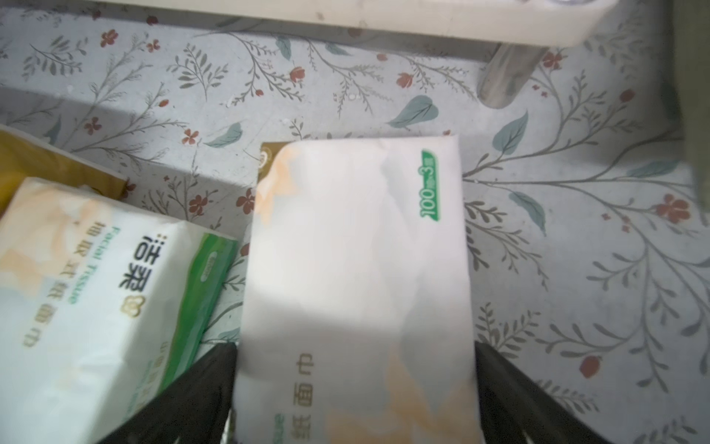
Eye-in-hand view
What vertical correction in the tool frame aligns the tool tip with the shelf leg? The up/down move of the end effector in its own frame that lines it up with the shelf leg is 9.2 centimetres up.
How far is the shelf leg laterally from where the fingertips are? Seen from the wrist camera, the shelf leg is offset from the fingertips by 8.6 centimetres right.
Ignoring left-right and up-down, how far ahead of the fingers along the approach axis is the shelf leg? Measured along the approach axis, the fingertips are short of the shelf leg by 10.0 centimetres.
